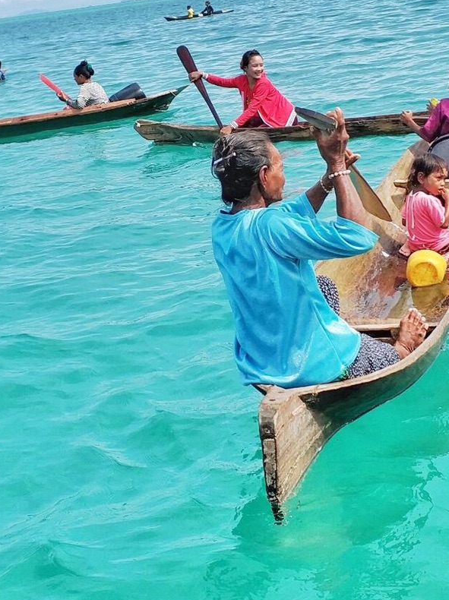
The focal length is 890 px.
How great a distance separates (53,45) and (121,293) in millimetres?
65389

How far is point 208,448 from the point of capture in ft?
19.5

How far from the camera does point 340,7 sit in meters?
58.3

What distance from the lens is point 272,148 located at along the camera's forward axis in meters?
4.11

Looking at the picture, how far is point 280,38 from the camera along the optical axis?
132 ft

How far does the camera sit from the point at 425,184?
7.42 meters

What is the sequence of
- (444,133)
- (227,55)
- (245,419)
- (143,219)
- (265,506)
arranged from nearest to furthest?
(265,506), (245,419), (444,133), (143,219), (227,55)

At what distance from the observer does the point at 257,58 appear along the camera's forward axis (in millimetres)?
12027

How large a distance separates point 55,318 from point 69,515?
343 cm

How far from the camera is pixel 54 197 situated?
13958mm

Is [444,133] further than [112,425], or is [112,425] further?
[444,133]

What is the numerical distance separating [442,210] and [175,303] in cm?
270

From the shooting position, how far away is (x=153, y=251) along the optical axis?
1041 cm

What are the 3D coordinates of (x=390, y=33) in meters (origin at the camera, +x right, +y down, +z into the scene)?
(6.06, -9.72, 32.17)

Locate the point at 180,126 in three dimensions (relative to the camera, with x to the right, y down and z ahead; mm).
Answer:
(-785, -3099, 15761)

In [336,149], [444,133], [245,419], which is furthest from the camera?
[444,133]

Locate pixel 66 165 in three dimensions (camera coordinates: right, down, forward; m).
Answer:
(-2.92, -2.49, 16.37)

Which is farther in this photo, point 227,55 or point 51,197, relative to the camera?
point 227,55

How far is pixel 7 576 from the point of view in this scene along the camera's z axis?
4.92m

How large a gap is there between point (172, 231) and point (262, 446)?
6954 millimetres

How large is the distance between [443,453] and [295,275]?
1.81m

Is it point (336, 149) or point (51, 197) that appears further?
point (51, 197)

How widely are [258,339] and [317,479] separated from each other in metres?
1.10
